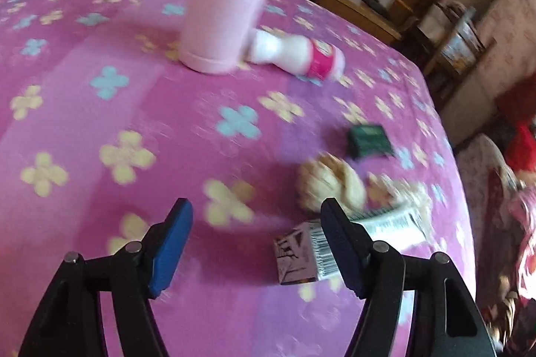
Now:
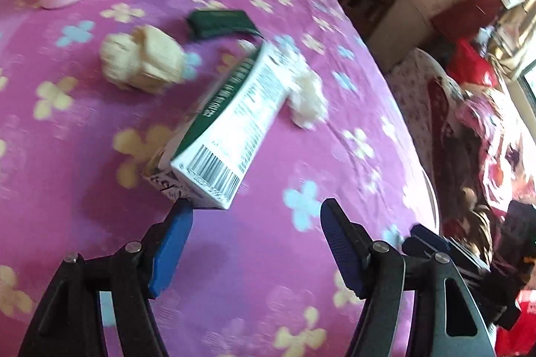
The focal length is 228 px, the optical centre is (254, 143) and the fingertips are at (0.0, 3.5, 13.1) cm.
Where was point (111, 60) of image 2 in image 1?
[319, 196]
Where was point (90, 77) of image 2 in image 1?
[268, 189]
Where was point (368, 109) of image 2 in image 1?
[450, 219]
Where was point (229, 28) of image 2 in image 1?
[378, 150]
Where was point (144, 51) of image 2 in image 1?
[345, 195]
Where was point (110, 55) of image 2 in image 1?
[316, 191]
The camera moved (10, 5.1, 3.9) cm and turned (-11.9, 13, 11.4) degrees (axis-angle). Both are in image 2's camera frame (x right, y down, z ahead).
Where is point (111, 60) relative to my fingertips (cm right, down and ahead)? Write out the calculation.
In image 1: (319, 196)
Lens distortion: too large to triangulate
Depth by eye ≈ 11.5 cm
Right of the camera ≈ -8.9 cm
Down from the camera ≈ -5.1 cm
From the fingertips = (right, down, depth) − fingertips = (-8.9, -5.1, 11.5) − (0.0, 3.5, 13.1) = (-8.9, -8.6, -1.6) cm
Is that point where the fingertips would close? no
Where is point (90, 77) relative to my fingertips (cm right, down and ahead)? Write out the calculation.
In image 1: (268, 189)
Lens distortion: too large to triangulate
Depth by eye ≈ 13.7 cm
Right of the camera ≈ -12.7 cm
Down from the camera ≈ -5.1 cm
From the fingertips = (right, down, depth) − fingertips = (-12.7, -5.1, 13.7) − (0.0, 3.5, 13.1) = (-12.7, -8.6, 0.6) cm
Is that point where the fingertips would close? no
